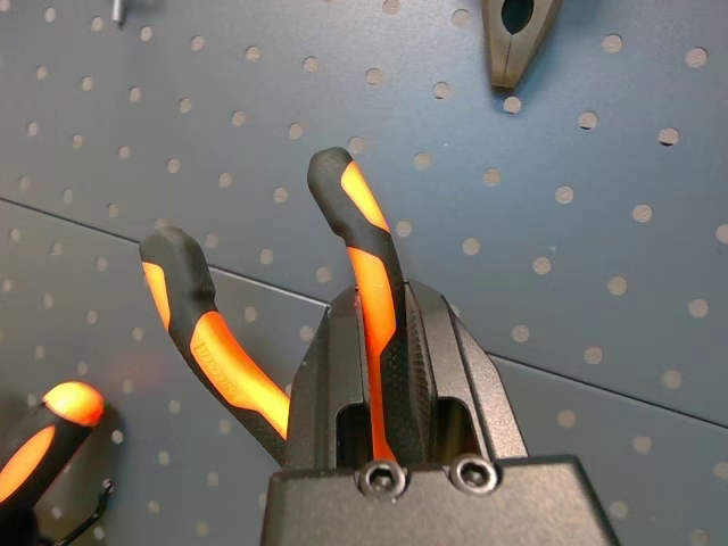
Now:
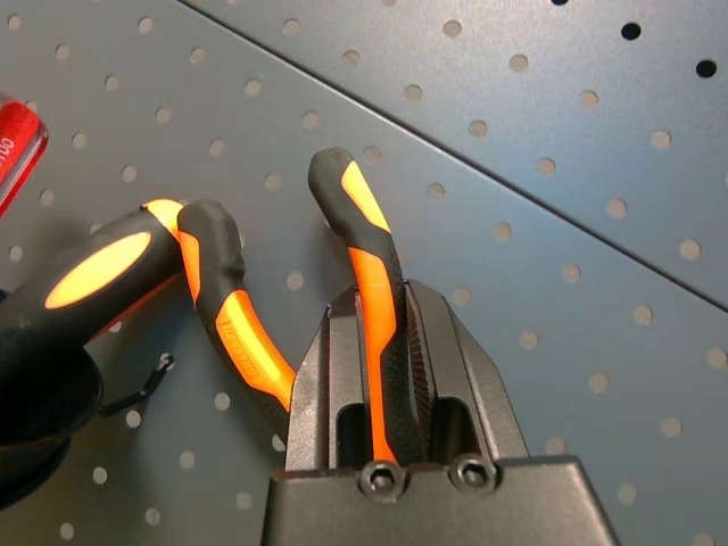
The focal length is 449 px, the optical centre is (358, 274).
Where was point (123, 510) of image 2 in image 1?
out of view
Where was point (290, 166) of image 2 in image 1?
[142, 302]
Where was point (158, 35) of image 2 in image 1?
[19, 222]
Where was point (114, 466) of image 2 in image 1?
out of view
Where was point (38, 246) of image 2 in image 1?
out of view
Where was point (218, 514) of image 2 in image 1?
out of view
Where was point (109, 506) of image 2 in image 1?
out of view
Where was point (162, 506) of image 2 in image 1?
out of view
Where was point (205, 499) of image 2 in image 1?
out of view
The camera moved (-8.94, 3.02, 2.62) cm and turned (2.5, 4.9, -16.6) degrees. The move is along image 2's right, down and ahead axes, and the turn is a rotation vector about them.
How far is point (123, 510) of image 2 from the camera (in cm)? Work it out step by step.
Match in image 1: out of view, so can't triangulate
Depth: about 17.2 cm
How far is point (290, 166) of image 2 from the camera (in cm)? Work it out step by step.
Match in image 1: (142, 302)
Lens distortion: small
Without the rotation = (142, 302) rotated by (-2.5, -4.9, 16.6) degrees = (91, 252)
Shift in x = 91 - 290 = -199 px
Pixels from centre = 91 - 358 = -267 px
Depth = (focal length * move right - pixels from centre * move ahead) / shift = (449 * (-8.94) - (-267) * 2.62) / (-199) = (-4014.06 - (-699.54)) / (-199) = -3314.52 / (-199) = 16.7 cm
